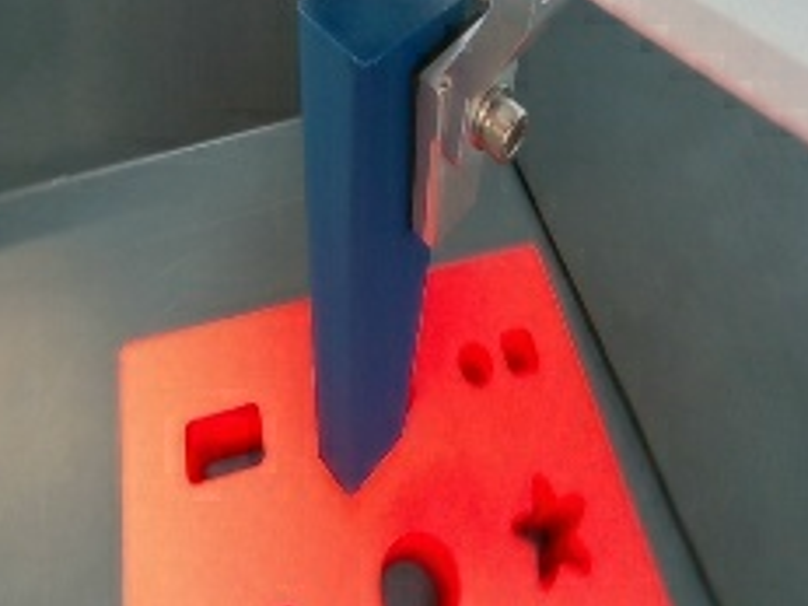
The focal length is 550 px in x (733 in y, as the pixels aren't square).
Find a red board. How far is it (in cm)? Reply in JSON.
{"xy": [505, 485], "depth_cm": 25.9}
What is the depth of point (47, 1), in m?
0.314
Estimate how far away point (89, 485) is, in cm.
29.0
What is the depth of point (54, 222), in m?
0.353
